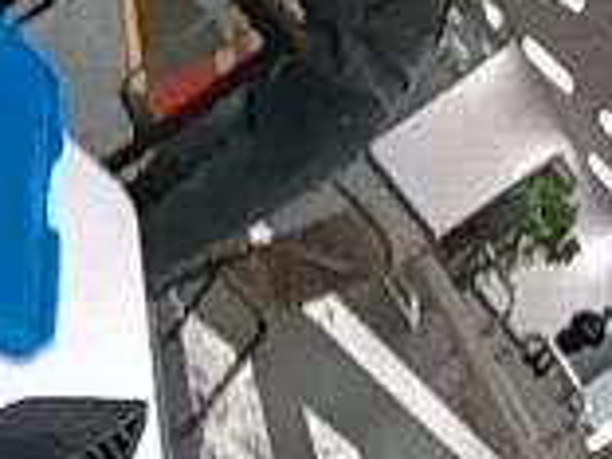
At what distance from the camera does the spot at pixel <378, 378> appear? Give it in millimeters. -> Roughly 4618 mm from the viewpoint.
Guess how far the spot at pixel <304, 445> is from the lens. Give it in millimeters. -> It's roughly 3150 mm from the lens.
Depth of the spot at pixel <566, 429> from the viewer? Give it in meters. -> It's about 7.967 m away.
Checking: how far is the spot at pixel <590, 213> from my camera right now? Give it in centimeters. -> Depth: 853.1 cm.
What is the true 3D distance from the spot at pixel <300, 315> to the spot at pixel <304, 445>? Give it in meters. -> Straight line: 1.072 m.
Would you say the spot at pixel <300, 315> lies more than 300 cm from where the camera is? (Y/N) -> Y
